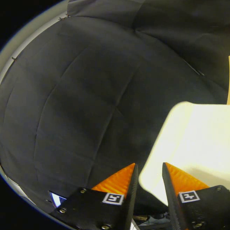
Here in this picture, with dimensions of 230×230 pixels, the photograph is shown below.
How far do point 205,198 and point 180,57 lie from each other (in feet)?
2.847

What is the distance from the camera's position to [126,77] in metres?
0.595

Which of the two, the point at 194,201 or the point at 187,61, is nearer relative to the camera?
the point at 194,201

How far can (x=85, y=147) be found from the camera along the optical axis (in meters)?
0.558

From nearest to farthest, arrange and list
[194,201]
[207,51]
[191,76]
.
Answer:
[194,201], [207,51], [191,76]

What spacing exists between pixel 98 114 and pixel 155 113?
30.9cm

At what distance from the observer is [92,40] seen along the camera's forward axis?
570 millimetres

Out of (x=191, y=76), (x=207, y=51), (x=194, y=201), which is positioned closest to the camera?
(x=194, y=201)

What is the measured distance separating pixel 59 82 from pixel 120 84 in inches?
13.25

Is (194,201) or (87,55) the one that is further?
(87,55)

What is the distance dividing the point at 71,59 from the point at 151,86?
0.509 m

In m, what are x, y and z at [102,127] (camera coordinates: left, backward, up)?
(0.065, -0.573, -0.069)

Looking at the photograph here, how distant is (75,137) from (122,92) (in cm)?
36.0

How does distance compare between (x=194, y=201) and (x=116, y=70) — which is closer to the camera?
(x=194, y=201)

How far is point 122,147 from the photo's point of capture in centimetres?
58.4

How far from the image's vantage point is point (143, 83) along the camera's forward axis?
59.7 cm

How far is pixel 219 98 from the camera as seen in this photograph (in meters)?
0.619

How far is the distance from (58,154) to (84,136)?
200mm

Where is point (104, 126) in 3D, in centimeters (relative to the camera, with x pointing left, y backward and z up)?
(5.6, -57.4, -6.5)

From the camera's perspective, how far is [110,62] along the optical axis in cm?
58.5

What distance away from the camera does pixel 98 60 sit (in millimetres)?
579

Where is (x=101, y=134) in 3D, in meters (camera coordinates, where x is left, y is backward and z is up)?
(0.072, -0.571, -0.112)

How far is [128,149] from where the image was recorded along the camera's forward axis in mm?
586
